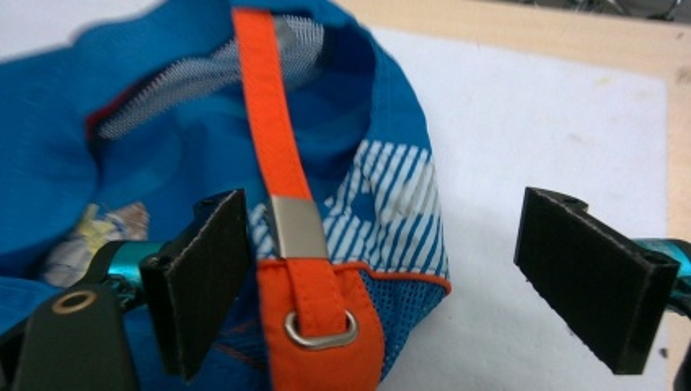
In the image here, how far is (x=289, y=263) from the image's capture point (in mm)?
94

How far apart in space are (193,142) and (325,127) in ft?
0.18

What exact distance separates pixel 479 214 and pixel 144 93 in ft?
0.50

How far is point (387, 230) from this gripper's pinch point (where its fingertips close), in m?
0.007

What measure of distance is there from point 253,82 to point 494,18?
0.18 metres

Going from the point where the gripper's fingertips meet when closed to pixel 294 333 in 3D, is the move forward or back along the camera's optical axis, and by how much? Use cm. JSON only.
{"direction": "back", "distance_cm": 2.6}

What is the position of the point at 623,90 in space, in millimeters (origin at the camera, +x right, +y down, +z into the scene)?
(124, -47, 157)

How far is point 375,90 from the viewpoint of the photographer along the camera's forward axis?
0.432 ft

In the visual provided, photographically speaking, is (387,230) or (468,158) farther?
(468,158)

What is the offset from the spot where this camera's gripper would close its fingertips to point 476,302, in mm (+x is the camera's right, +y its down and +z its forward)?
(34, 29, 4)

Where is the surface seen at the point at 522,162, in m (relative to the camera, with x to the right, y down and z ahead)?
(0.071, -0.013, 0.142)

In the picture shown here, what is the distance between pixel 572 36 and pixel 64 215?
282mm

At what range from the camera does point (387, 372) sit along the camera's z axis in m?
0.10

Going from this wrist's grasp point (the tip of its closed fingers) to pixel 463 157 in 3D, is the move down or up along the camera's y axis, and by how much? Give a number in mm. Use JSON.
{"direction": "up", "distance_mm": 22}

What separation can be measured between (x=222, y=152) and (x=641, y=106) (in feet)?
0.57

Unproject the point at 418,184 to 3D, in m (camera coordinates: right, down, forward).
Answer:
(0.024, -0.003, 0.117)

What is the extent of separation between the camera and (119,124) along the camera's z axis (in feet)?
0.51

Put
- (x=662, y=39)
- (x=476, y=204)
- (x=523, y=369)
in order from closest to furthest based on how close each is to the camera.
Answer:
1. (x=523, y=369)
2. (x=476, y=204)
3. (x=662, y=39)

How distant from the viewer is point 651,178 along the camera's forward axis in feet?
0.44

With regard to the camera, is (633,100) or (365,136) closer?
(365,136)

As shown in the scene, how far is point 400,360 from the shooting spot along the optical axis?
110 mm

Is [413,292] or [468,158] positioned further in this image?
[468,158]

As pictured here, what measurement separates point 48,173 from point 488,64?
0.680 ft

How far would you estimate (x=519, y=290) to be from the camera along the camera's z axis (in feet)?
0.39

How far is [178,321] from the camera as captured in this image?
6.4 centimetres

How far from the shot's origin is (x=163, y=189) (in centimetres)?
15.1

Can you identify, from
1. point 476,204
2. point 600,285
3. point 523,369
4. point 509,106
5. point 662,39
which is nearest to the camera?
point 600,285
